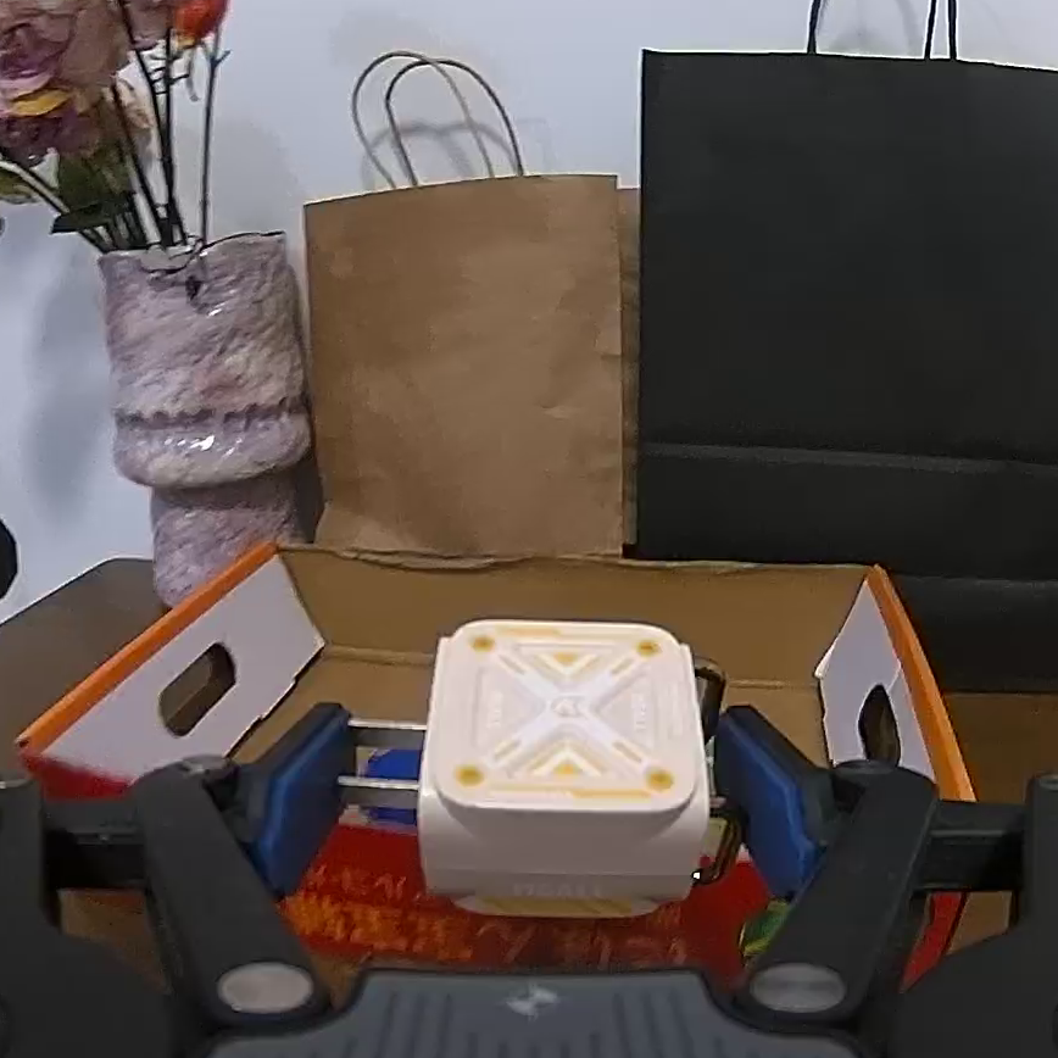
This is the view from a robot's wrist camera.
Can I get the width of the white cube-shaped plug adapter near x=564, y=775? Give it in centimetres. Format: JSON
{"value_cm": 3.8}

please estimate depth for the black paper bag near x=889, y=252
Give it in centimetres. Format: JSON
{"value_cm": 40.6}

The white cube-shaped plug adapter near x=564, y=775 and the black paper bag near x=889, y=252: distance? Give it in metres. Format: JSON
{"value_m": 0.370}

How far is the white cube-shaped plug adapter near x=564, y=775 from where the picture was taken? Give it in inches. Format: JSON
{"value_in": 4.6}

